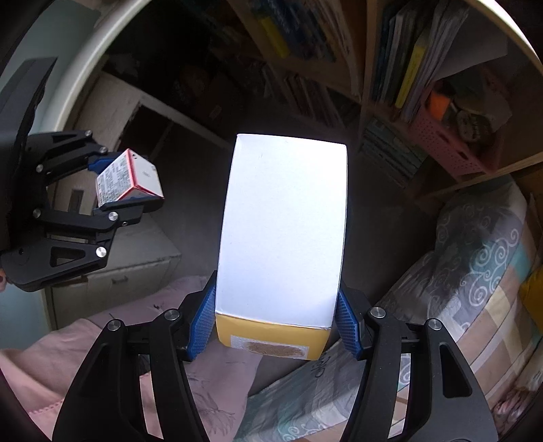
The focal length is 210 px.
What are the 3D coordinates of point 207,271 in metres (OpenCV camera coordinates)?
(-0.307, 0.232, 0.911)

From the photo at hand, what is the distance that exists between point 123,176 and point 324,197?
0.14 meters

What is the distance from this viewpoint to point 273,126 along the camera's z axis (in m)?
0.82

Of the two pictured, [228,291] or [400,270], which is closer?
[228,291]

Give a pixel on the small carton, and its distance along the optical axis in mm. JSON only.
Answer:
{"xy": [127, 179], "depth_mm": 121}

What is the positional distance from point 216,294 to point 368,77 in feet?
1.31

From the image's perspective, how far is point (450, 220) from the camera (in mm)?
422

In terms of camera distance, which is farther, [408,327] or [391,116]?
[391,116]

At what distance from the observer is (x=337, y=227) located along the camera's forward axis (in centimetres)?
9.2

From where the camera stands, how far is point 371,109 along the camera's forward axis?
378 millimetres

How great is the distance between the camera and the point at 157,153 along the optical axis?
0.97 m

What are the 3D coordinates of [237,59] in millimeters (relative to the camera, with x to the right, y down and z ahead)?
(-131, -579, 571)

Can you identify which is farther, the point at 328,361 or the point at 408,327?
the point at 328,361

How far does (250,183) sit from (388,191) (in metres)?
0.75

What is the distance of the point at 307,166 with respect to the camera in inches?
3.76

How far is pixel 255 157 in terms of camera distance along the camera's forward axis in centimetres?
9.7

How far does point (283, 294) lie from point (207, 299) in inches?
1.36

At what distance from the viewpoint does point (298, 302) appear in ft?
0.29
